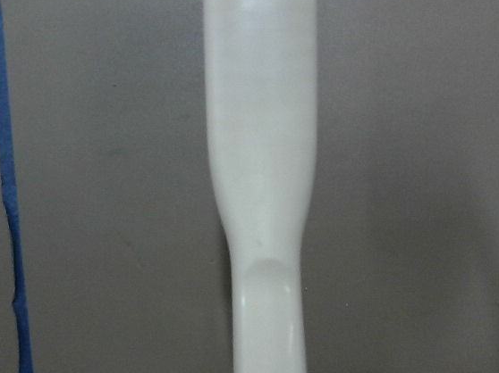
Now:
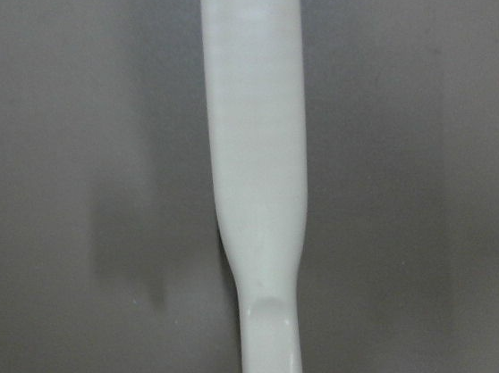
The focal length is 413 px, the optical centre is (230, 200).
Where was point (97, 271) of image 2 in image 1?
hidden
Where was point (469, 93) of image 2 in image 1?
out of view
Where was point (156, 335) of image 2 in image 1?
[333, 321]
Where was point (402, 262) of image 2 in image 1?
out of view
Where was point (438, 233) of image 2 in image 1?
out of view
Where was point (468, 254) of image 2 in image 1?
out of view
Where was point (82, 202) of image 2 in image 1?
hidden
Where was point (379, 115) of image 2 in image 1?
out of view
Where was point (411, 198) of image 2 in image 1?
out of view
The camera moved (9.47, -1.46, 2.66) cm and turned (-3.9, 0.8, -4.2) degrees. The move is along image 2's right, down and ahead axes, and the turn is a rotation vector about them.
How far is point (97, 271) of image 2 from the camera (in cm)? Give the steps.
Same point in image 1: hidden, so can't triangulate
Depth ≈ 22.9 cm
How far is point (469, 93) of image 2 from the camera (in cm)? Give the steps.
Same point in image 1: out of view, so can't triangulate
Depth ≈ 21.4 cm
